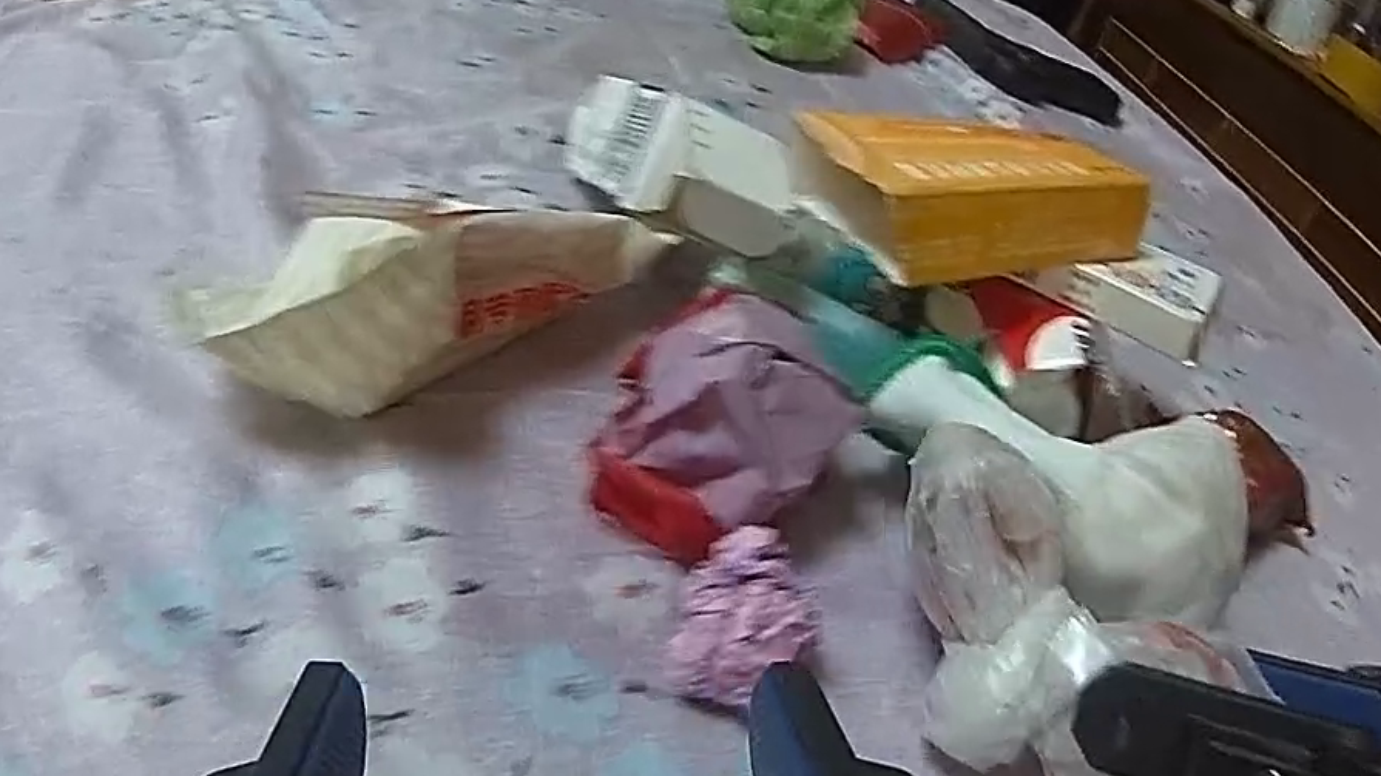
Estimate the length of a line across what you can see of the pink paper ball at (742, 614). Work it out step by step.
True size ≈ 3.0 cm
Endpoints: (663, 675), (796, 574)
Size in the image = √((796 - 663)² + (675 - 574)²) = 167 px
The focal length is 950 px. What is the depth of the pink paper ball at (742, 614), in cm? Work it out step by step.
Depth = focal length × true size / size in the image = 950 × 3.0 / 167 = 17.1 cm
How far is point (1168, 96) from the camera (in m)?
1.01
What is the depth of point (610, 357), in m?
0.24
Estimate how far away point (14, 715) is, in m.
0.14
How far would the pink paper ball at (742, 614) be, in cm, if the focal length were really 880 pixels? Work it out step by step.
Depth = focal length × true size / size in the image = 880 × 3.0 / 167 = 15.8 cm
